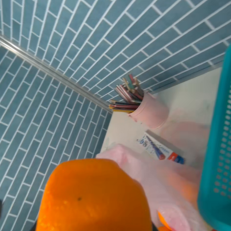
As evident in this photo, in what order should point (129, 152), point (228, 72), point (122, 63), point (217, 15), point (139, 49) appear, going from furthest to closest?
point (122, 63) > point (139, 49) > point (217, 15) > point (228, 72) > point (129, 152)

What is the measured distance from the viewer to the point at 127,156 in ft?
0.928

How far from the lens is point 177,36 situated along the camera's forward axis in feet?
1.715

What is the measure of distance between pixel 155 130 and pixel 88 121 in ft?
1.426

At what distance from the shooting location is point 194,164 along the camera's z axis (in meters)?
0.448

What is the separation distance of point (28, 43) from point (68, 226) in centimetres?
84.8

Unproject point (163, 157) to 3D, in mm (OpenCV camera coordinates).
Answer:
(137, 115, 510)

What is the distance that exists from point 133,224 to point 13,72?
2.880 ft

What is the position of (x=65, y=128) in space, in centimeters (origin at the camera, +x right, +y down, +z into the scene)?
(-26.6, 6.8, 84.7)

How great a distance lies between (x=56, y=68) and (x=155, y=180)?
0.760 meters

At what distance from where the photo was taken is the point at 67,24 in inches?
22.81

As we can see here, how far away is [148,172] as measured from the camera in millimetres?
262

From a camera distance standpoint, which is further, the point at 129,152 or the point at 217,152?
the point at 217,152

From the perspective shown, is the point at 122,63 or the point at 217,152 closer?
the point at 217,152

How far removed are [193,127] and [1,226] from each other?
802 millimetres

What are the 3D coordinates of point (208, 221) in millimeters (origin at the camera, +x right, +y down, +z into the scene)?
(136, 149, 269)

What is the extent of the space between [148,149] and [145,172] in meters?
0.321

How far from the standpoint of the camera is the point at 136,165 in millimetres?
269

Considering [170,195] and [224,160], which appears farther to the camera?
[224,160]

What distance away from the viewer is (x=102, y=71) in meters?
0.753

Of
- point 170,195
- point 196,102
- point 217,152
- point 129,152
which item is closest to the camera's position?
point 170,195

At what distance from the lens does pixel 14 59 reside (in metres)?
0.756

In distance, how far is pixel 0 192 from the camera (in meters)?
0.629
